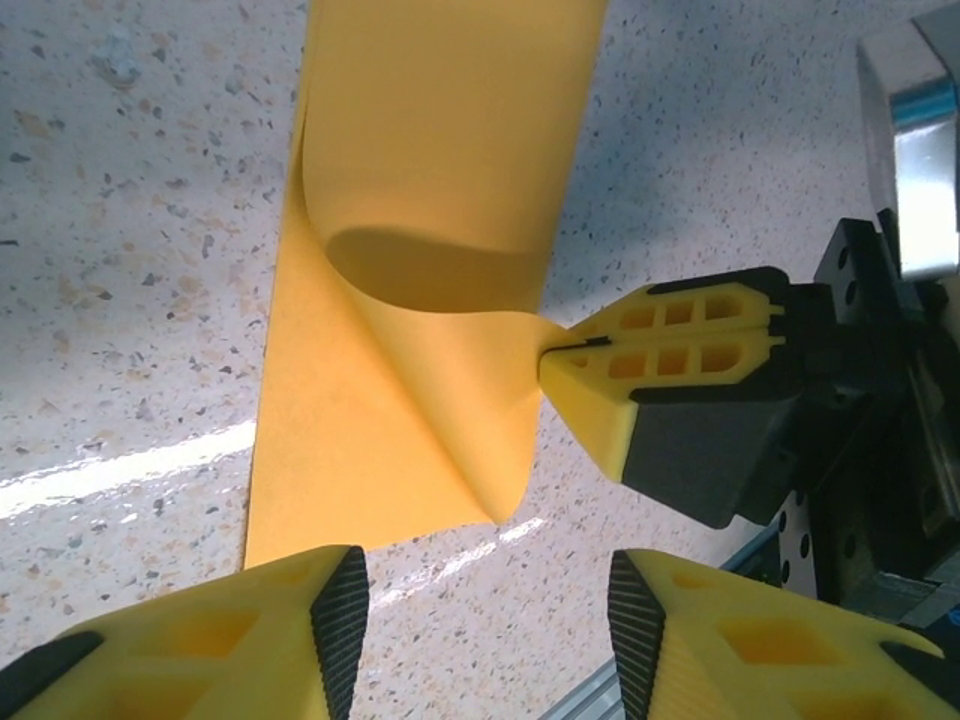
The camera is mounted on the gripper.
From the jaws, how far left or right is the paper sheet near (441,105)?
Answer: 1.3 centimeters to the left
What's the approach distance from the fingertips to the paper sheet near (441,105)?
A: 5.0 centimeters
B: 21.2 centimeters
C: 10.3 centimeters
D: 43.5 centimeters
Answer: C: 10.3 centimeters
